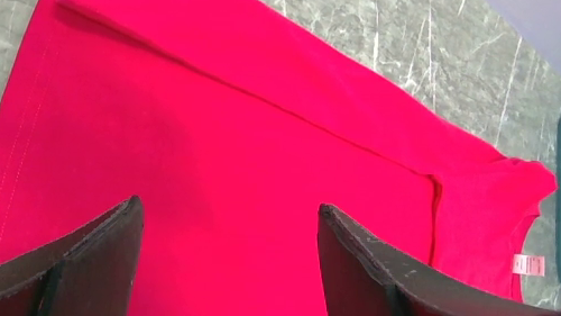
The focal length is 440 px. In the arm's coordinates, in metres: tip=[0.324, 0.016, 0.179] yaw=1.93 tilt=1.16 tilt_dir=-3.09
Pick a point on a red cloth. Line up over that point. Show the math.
Red cloth: at (162, 88)
Where the gripper would land: (92, 223)
Error right in the image ≈ 0.040 m
Error up in the image ≈ 0.099 m
Image right, in the arm's axes = (cos(yaw), sin(yaw)) = (cos(1.93), sin(1.93)) = (-0.352, 0.936)
Image up, in the arm's axes = (-sin(yaw), cos(yaw)) = (-0.936, -0.352)
Move = error right · image right + error up · image up = 0.040 · (-0.352, 0.936) + 0.099 · (-0.936, -0.352) = (-0.107, 0.003) m
Goal = tip + move = (0.324, 0.016) + (-0.107, 0.003) = (0.217, 0.019) m
Distance to move = √((-0.107)² + 0.003²) = 0.107 m
Lined up to begin with (within 0.02 m)? 0.107 ≥ 0.02, so no
